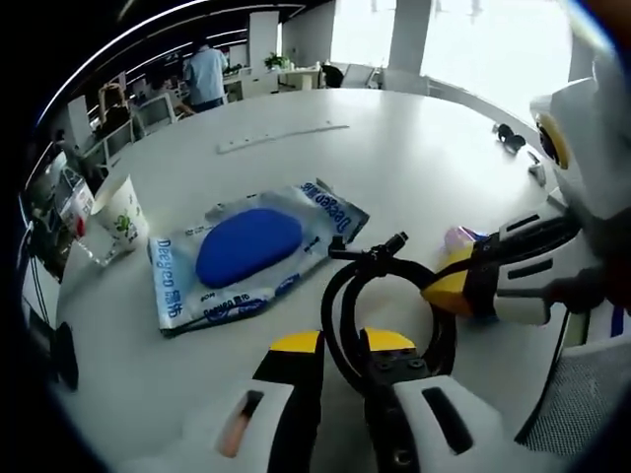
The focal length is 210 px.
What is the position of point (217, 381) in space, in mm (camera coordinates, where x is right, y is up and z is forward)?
(-87, -103, 111)

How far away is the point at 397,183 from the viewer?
0.278 metres

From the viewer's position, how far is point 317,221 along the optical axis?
20.8 centimetres

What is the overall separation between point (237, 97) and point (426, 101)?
8.778ft

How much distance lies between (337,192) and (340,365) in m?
0.197

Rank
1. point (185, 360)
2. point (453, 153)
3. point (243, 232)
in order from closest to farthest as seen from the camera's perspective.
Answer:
point (185, 360) → point (243, 232) → point (453, 153)

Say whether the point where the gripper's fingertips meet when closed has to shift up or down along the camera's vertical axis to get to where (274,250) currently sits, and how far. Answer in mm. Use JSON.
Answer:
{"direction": "up", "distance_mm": 43}

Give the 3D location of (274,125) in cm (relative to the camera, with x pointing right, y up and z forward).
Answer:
(-14.1, 27.4, 41.9)

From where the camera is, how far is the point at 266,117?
0.470m

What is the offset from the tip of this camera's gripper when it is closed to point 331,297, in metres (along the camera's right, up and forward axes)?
(0.001, 0.014, 0.014)

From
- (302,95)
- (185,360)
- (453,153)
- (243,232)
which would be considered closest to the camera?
(185,360)

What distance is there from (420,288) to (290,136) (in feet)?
1.215

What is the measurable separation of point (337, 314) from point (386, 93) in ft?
3.797

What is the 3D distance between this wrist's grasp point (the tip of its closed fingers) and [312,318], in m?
0.033

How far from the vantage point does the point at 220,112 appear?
0.563 meters

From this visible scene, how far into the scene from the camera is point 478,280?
0.095 meters

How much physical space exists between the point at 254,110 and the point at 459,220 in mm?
644

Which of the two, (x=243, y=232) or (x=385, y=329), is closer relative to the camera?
(x=385, y=329)

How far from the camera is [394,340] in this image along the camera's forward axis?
0.287ft

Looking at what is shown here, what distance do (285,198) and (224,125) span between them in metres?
0.429

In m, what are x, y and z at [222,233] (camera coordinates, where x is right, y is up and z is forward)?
(-0.112, 0.010, 0.187)

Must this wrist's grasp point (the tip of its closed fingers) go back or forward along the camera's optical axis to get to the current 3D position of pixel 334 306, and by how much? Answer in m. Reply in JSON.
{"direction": "forward", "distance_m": 0.032}

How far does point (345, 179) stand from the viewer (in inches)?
10.85

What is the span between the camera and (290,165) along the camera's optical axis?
296 mm

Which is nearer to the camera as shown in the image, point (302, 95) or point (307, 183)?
point (307, 183)

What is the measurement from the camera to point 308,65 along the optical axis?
3621 millimetres

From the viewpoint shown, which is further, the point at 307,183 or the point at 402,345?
the point at 307,183
